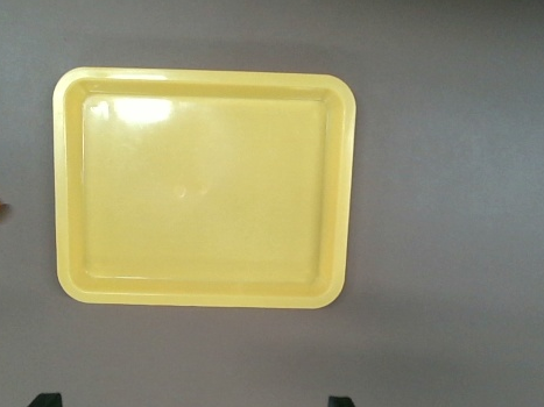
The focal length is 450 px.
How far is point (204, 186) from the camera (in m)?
0.54
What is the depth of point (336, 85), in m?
0.49
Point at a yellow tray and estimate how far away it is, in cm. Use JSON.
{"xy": [204, 179], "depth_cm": 53.4}
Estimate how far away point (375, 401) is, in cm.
57.5
